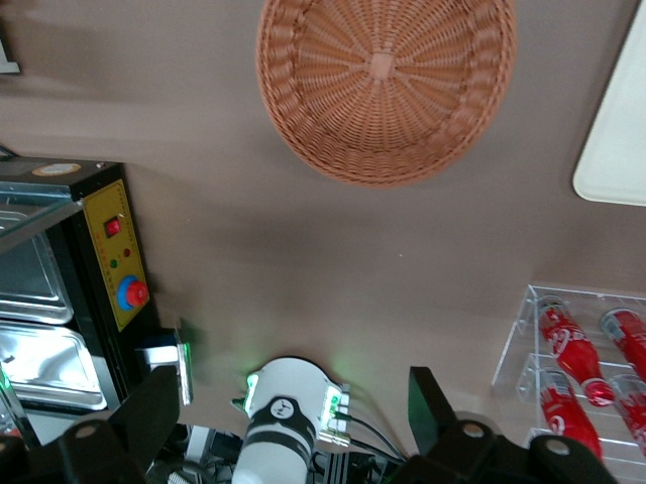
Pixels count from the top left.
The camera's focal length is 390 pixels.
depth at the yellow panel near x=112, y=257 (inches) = 23.6
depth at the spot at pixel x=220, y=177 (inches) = 23.8
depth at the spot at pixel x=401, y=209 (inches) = 23.1
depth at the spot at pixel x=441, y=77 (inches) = 19.2
